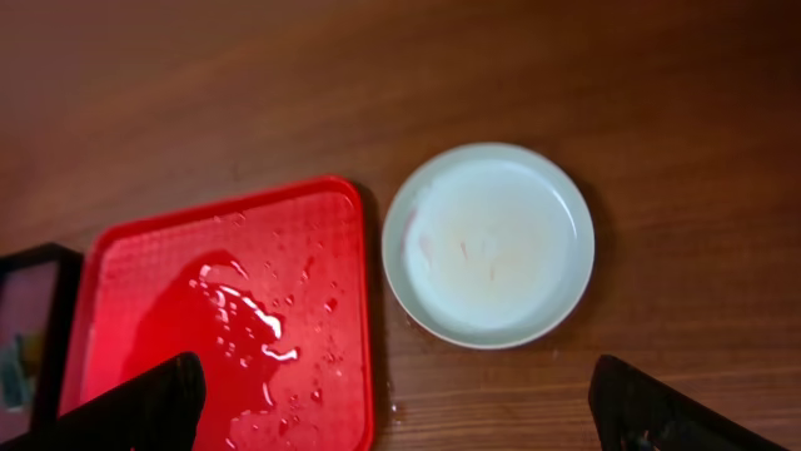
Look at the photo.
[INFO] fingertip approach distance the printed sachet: Not in the image
[INFO] pixel of the puddle: (239, 307)
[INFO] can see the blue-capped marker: No
